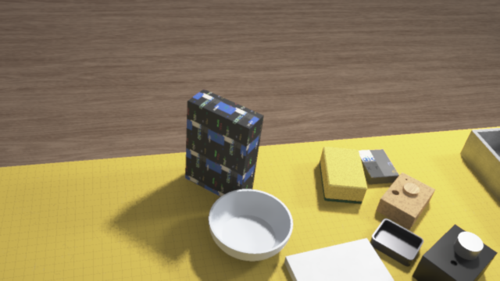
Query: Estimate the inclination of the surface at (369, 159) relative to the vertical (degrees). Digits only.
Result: 90
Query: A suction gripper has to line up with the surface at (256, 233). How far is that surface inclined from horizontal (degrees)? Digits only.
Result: 0
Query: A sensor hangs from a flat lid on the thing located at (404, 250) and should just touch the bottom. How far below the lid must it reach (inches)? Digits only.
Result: 0.6
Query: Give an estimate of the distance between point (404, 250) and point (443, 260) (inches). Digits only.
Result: 3.0
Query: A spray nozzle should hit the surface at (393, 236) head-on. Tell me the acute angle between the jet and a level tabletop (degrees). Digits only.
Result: 89
